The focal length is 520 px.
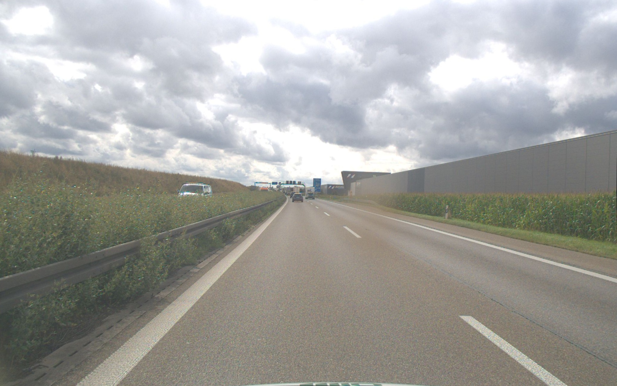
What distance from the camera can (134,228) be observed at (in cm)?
787

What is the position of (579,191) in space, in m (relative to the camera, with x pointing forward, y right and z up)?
(27.76, 14.24, -0.10)

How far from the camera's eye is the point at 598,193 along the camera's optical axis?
1028 inches

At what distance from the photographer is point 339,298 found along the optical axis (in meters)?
7.77

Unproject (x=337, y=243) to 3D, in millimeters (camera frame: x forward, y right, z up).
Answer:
(16241, 753, -1596)

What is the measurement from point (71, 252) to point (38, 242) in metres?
0.65

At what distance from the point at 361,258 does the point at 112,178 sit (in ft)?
215

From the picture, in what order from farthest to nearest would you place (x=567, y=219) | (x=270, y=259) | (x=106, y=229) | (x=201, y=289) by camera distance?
(x=567, y=219) → (x=270, y=259) → (x=201, y=289) → (x=106, y=229)

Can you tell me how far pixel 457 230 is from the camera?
23190 millimetres

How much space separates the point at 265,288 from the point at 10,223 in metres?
4.14

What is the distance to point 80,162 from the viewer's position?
65235 mm

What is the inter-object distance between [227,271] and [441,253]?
6.23 meters

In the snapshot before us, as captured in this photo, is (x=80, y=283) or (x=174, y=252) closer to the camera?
(x=80, y=283)

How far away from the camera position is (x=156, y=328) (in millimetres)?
5948

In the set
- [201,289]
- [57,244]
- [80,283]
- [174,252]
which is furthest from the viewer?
[174,252]

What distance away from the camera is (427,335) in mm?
5697

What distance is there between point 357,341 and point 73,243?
10.4 feet

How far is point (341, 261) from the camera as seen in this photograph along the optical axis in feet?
39.2

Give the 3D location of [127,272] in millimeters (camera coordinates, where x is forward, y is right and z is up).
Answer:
(6921, -2480, -1045)

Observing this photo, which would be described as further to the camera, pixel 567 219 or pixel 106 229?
pixel 567 219

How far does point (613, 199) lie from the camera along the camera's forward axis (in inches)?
876

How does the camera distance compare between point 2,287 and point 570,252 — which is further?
point 570,252

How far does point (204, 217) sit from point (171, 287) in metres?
5.33
